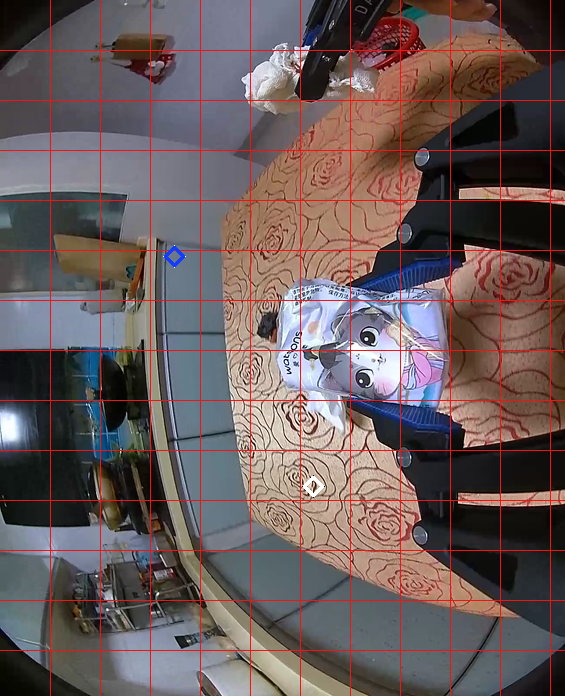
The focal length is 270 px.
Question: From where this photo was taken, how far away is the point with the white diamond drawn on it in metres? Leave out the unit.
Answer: 0.324

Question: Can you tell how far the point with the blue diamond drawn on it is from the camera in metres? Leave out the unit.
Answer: 0.933

